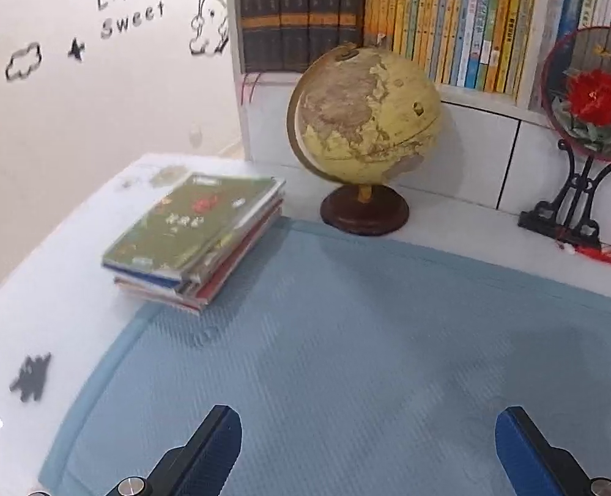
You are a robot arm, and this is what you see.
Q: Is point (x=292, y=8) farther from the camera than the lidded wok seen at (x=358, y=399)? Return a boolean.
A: I can't see the lidded wok here.
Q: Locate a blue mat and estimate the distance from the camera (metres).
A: (x=369, y=330), 0.41 m
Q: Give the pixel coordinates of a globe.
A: (x=363, y=116)
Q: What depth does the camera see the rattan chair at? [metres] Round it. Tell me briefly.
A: I'd need a view that shows the rattan chair, and this one doesn't.
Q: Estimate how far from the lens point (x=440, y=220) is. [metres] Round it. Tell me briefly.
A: Roughly 0.57 m.
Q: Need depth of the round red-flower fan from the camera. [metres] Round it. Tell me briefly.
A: That's 0.36 m.
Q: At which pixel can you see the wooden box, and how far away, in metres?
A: I can't tell, because I don't see any wooden box.
